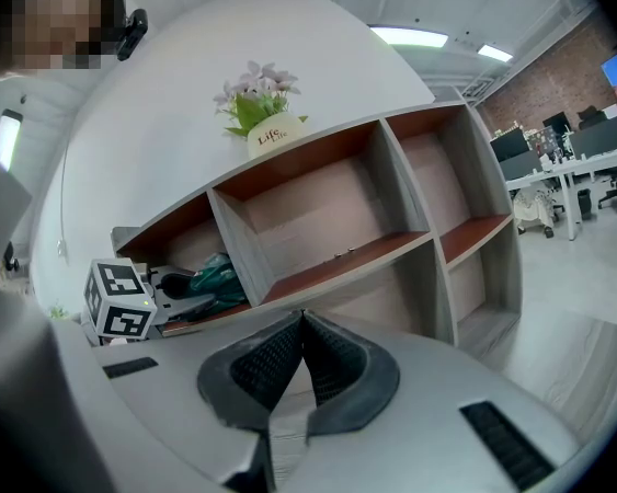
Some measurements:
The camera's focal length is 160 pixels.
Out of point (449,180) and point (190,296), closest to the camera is point (190,296).
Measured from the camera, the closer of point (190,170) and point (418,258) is point (418,258).
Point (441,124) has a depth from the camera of 11.5 inches.
